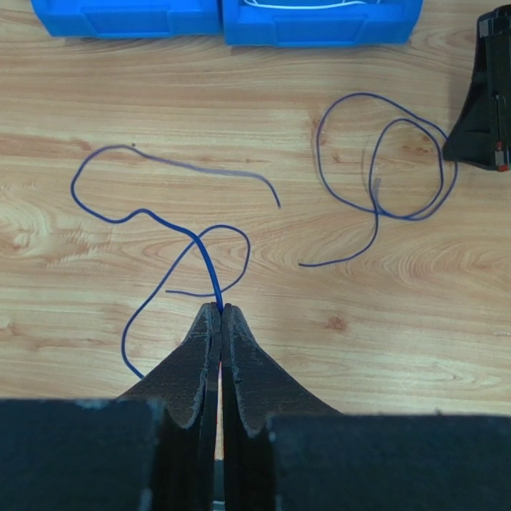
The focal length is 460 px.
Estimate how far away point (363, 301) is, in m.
0.380
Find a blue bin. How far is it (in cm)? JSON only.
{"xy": [358, 23], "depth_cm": 36.2}
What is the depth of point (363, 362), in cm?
37.3
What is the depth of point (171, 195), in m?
0.405
